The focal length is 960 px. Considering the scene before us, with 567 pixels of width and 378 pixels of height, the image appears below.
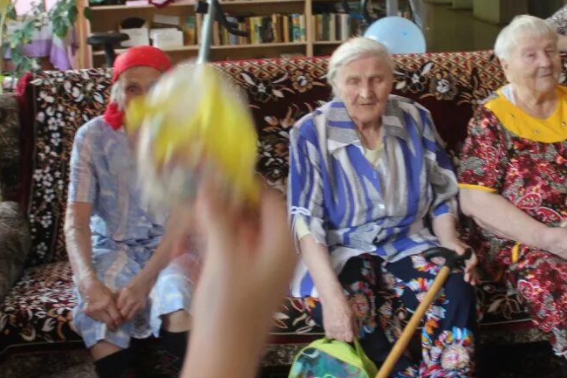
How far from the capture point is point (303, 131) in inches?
108

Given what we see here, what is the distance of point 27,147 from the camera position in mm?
3020

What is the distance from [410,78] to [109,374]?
4.39 feet

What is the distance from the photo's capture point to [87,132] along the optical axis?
8.55ft

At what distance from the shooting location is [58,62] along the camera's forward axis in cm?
640

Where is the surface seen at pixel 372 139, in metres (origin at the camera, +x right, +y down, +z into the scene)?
(0.26, -0.14, 2.76)

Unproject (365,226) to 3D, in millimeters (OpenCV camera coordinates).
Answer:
(234, 106, 2720)

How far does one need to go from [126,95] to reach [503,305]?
1187mm

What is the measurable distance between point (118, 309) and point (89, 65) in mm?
4717

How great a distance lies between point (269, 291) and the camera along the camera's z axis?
2.03ft

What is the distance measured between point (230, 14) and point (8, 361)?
16.2 feet

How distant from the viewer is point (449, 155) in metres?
3.10

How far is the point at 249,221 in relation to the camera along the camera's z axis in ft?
2.13

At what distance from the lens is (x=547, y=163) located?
108 inches

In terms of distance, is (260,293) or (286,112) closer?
(260,293)

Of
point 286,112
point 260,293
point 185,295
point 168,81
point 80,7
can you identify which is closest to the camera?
point 260,293

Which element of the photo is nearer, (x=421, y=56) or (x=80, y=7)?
(x=421, y=56)

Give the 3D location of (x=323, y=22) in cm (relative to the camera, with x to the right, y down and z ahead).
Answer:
(30, -128, 731)

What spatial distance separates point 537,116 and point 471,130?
0.67 feet

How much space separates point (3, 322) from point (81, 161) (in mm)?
460

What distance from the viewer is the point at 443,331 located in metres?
2.56

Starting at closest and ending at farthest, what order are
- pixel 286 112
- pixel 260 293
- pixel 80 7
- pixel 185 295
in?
pixel 260 293 → pixel 185 295 → pixel 286 112 → pixel 80 7

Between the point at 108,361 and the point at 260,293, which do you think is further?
the point at 108,361
